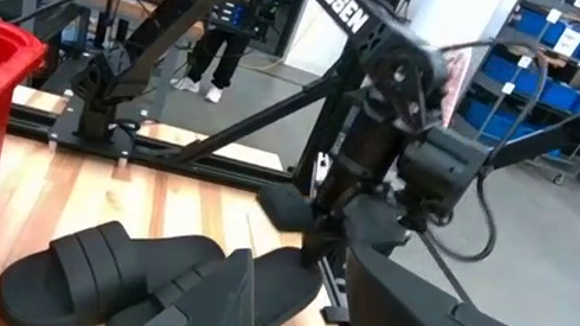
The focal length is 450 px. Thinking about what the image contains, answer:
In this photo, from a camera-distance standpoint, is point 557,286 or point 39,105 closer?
point 39,105

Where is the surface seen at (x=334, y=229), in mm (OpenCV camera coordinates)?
(49, 74, 503)

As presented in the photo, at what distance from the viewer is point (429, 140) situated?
0.448 m

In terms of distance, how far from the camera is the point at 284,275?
1.776 ft

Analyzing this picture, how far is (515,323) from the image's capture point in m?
2.547

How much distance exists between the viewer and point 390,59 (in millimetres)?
442

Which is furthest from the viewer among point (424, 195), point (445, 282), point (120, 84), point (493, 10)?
point (493, 10)

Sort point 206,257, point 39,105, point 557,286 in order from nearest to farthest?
point 206,257 < point 39,105 < point 557,286

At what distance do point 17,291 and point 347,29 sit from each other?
0.411 m

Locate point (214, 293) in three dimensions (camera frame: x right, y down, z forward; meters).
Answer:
(-0.013, 0.022, 0.076)

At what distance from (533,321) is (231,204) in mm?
2580

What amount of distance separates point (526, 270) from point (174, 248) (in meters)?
3.345

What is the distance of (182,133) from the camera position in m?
0.893

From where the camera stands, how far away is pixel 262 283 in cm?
51.6

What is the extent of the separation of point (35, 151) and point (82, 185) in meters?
0.103

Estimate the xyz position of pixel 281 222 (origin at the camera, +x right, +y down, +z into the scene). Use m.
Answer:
(-0.009, 0.062, 0.465)

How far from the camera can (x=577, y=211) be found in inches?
203.07

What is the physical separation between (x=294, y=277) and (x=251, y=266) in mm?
465

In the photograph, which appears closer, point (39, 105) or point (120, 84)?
point (120, 84)

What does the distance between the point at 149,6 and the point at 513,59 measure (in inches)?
181.10

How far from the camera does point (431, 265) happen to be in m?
2.842

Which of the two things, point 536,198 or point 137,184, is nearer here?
point 137,184

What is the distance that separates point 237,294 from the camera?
76 millimetres
